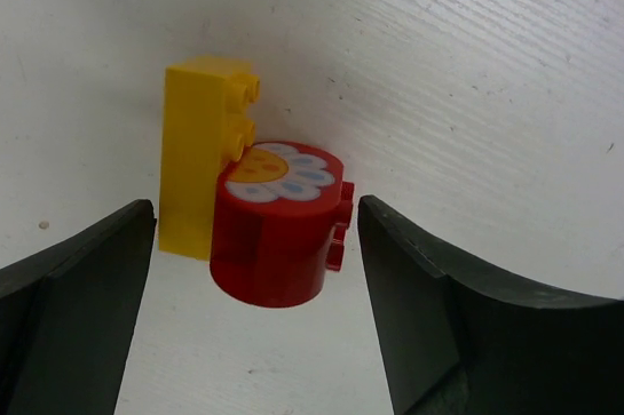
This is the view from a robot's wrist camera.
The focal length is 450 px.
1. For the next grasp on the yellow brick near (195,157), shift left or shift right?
left
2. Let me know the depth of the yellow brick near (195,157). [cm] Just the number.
13.6
